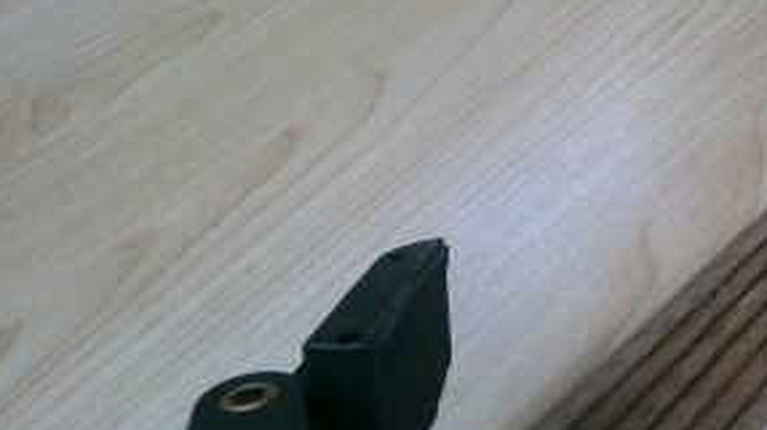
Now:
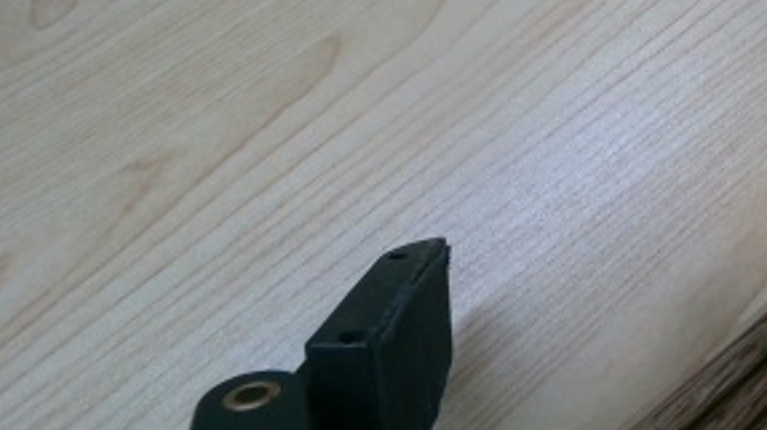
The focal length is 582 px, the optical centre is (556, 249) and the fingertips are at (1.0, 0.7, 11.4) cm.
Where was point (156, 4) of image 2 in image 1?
[139, 109]
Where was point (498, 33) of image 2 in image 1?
[423, 123]
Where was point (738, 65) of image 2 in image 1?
[614, 140]
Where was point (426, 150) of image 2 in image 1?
[367, 220]
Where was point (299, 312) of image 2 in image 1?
[268, 353]
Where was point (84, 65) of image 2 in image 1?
[79, 163]
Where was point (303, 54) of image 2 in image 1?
[264, 147]
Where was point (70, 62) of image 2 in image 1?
[67, 161]
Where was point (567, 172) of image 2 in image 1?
[480, 231]
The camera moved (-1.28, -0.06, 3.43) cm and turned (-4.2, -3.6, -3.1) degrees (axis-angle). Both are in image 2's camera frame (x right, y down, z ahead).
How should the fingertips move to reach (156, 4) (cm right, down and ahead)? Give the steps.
In image 1: (139, 109)
Lens distortion: small
With the camera's turn undone = (139, 109) rotated by (4.2, 3.6, 3.1) degrees = (193, 49)
Shift in y = 49 - 4 = 45 px
Pixels from centre = 49 - 249 = -200 px
Depth = (focal length * move down - pixels from centre * move ahead) / shift = (582 * (-0.06) - (-200) * 3.43) / 45 = (-34.92 - (-686)) / 45 = 651.08 / 45 = 14.5 cm
Right of the camera ≈ -10.1 cm
Down from the camera ≈ -6.2 cm
Offset = (right, down, depth) - fingertips = (-10.1, -6.2, 14.5) - (1.0, 0.7, 11.4) = (-11.1, -6.9, 3.1) cm
Would the fingertips close on that exact spot? no
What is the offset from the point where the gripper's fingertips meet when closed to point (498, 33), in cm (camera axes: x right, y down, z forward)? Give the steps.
In image 1: (423, 123)
Lens distortion: small
With the camera's turn undone = (423, 123) rotated by (4.2, 3.6, 3.1) degrees = (467, 73)
Shift in y = 73 - 33 = 40 px
Pixels from centre = 73 - 249 = -176 px
Depth = (focal length * move down - pixels from centre * move ahead) / shift = (582 * (-0.06) - (-176) * 3.43) / 40 = (-34.92 - (-603.68)) / 40 = 568.76 / 40 = 14.2 cm
Right of the camera = (x - centre x) * depth / focal length = (498 - 556) * 14.2 / 582 = -1.4 cm
Down from the camera = (y - centre y) * depth / focal length = (33 - 249) * 14.2 / 582 = -5.3 cm
Offset = (right, down, depth) - fingertips = (-1.4, -5.3, 14.2) - (1.0, 0.7, 11.4) = (-2.4, -6.0, 2.8) cm
Would the fingertips close on that exact spot? no
